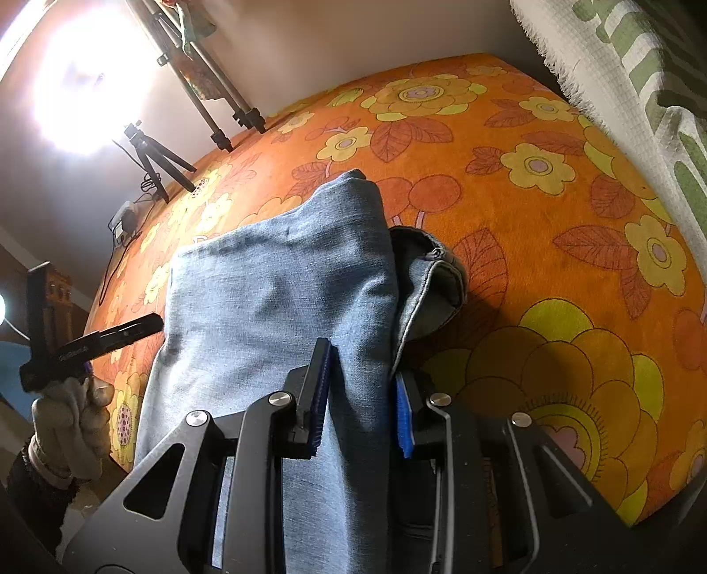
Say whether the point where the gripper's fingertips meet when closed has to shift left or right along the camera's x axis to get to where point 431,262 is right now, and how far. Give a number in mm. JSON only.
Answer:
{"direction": "right", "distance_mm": 33}

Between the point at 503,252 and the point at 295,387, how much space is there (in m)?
0.14

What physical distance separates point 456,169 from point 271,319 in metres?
0.18

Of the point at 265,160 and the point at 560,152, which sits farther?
the point at 265,160

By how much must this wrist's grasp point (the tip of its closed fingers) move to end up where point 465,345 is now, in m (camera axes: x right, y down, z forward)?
(0.059, -0.001, 0.007)

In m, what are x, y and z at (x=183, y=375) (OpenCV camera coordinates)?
(-0.128, 0.072, 0.165)

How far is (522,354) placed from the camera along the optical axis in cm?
12.1

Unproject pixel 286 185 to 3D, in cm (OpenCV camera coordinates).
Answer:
(-7.7, -10.8, 28.8)

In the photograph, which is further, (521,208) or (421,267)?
(521,208)

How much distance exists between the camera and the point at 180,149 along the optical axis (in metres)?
0.52

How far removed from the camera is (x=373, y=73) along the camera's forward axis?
0.41 metres

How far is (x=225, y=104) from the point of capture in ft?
1.44

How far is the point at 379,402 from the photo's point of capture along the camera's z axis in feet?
0.30

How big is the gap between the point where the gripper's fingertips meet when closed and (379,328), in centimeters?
3.2

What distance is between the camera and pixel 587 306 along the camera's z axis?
11.4 centimetres

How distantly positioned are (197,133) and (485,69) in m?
0.61

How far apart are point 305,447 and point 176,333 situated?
181mm

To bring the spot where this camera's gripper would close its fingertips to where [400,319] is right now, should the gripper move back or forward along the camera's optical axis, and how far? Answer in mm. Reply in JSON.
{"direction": "back", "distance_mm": 21}

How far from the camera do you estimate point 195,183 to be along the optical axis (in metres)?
0.46

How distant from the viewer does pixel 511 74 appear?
264 mm

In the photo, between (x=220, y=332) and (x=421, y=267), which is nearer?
(x=421, y=267)

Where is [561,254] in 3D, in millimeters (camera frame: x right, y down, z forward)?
(132, -17, 135)

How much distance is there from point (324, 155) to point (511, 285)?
0.25 m

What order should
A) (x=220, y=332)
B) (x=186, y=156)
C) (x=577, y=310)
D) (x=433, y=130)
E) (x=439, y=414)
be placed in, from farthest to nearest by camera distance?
1. (x=186, y=156)
2. (x=433, y=130)
3. (x=220, y=332)
4. (x=577, y=310)
5. (x=439, y=414)

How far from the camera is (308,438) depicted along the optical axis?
0.07 m

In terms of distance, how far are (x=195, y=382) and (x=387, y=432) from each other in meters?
0.14

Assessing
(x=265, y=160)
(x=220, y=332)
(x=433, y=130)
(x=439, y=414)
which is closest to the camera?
(x=439, y=414)
